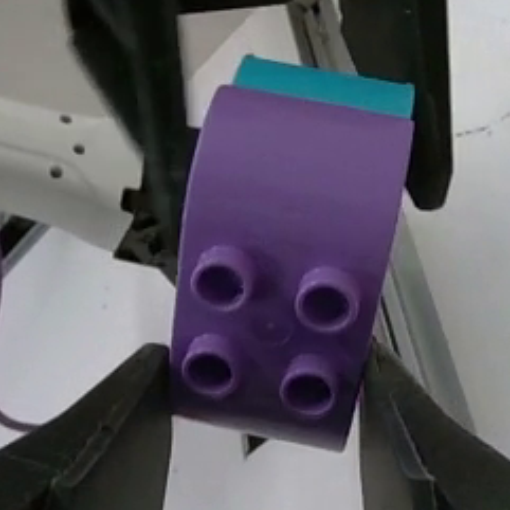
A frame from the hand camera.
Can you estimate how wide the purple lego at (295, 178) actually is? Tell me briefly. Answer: The width across the purple lego at (295, 178) works out to 31 millimetres.
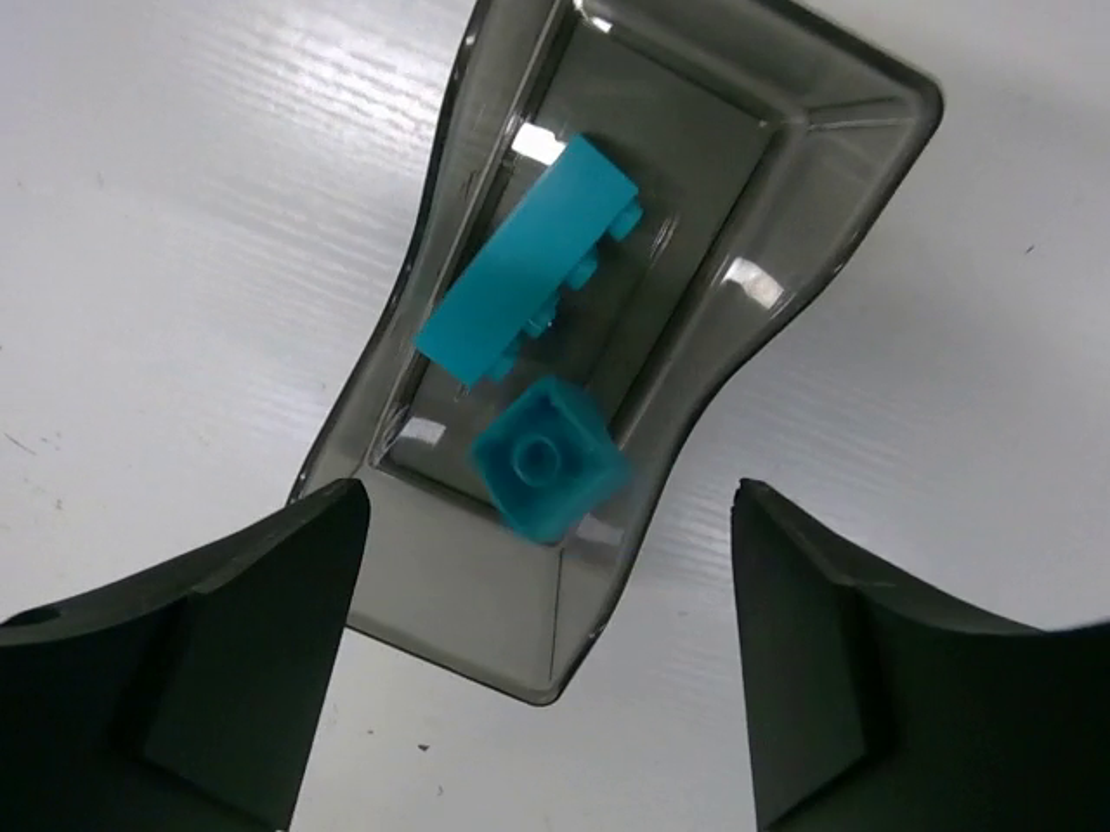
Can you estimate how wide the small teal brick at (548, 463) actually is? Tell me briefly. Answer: The width across the small teal brick at (548, 463) works out to 40 millimetres.
